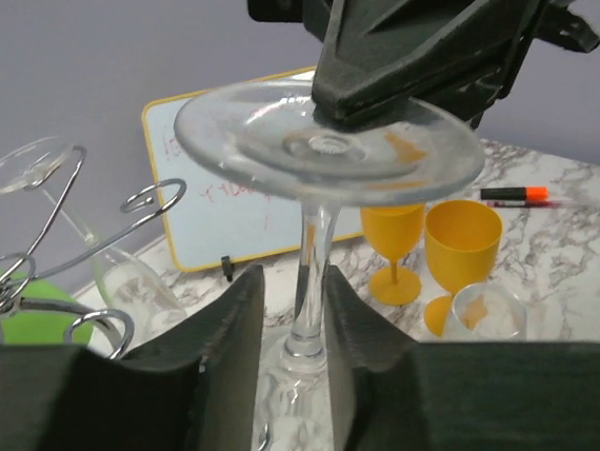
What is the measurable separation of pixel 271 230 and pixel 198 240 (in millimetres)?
118

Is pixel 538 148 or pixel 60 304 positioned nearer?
pixel 60 304

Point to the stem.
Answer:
(312, 270)

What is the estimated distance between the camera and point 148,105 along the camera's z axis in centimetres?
66.2

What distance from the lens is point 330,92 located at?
106 mm

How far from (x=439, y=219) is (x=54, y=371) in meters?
0.47

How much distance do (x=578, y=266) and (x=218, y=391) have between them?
0.64 metres

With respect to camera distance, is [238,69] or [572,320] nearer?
[572,320]

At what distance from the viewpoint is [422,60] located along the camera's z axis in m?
0.11

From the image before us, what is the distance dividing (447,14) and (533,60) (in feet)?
2.49

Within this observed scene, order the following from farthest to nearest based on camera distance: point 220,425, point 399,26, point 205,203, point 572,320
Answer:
1. point 205,203
2. point 572,320
3. point 399,26
4. point 220,425

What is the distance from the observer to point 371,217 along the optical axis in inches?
19.22

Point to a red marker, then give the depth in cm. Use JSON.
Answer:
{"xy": [515, 193], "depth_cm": 69.2}

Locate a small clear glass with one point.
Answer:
(483, 312)

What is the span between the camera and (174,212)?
0.67 metres

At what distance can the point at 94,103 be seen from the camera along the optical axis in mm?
628

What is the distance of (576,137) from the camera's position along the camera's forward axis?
76.0cm

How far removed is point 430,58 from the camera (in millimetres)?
113

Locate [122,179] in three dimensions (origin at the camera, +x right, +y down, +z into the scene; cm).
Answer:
(-30.1, -7.8, 70.7)

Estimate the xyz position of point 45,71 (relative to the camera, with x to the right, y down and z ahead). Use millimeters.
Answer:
(-347, -210, 566)
